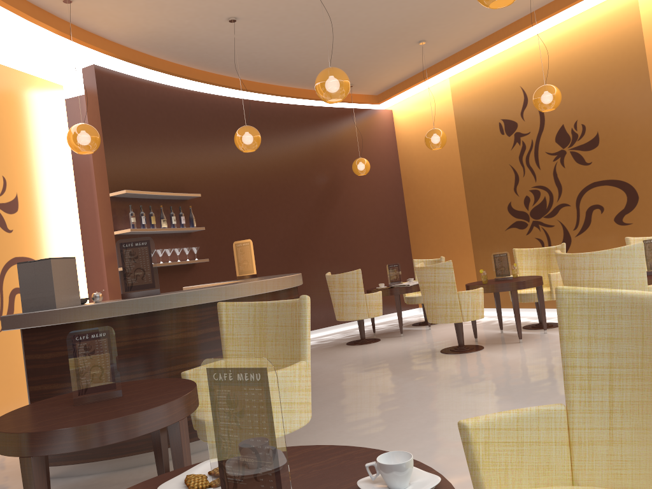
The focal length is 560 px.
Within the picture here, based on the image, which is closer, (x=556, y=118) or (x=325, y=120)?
(x=556, y=118)

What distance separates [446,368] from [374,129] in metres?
5.81

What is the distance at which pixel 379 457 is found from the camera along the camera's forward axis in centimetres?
122

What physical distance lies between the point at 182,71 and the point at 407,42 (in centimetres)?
306

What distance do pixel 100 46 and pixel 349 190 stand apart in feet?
15.5

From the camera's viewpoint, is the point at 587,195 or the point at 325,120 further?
the point at 325,120

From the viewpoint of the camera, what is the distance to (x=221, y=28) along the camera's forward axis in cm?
654

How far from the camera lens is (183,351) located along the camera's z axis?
12.6 feet

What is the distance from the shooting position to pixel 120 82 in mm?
6898

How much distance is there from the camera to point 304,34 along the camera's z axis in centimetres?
699

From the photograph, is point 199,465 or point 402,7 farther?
point 402,7

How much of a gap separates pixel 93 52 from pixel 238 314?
14.8 feet

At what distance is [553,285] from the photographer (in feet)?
22.4

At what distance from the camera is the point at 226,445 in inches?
45.3

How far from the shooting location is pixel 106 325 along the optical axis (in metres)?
3.69

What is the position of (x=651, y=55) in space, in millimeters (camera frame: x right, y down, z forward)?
(3730, -2167, 6480)

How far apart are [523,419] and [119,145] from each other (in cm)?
619

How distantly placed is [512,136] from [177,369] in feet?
20.6

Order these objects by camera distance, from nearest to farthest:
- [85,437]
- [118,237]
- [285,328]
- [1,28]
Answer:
[85,437] < [285,328] < [1,28] < [118,237]

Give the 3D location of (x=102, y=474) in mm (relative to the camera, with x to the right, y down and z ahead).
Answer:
(-1442, 1487, 3648)

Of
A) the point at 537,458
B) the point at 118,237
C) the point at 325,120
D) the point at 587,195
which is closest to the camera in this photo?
the point at 537,458

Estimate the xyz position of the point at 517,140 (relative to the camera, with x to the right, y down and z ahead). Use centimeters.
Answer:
(277, -150, 815)

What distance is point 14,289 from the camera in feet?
19.7
